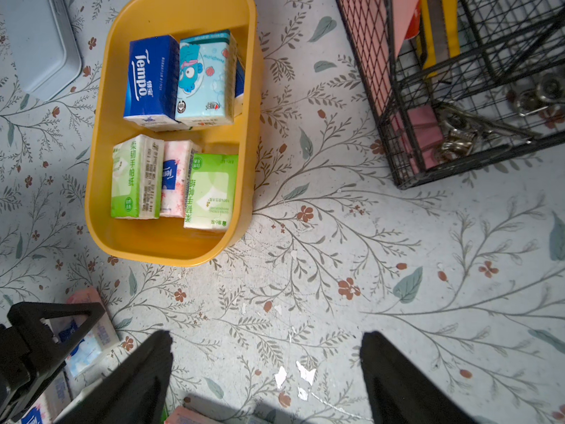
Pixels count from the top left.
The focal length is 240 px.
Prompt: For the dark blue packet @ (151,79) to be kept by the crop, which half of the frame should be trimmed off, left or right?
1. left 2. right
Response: 2.

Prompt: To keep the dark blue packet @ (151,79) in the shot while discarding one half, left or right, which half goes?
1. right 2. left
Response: 1.

